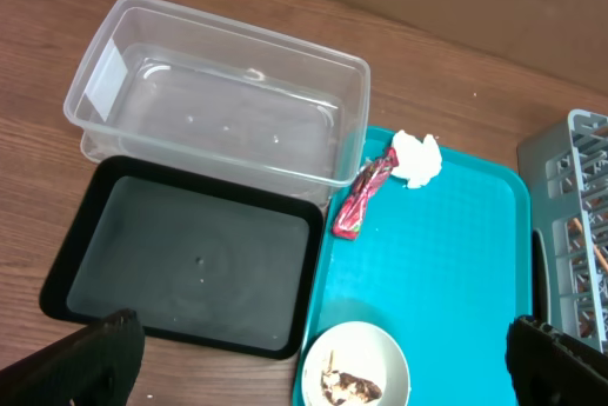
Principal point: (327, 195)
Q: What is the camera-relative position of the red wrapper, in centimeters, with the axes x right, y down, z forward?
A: (5.9, -2.2, 51.1)
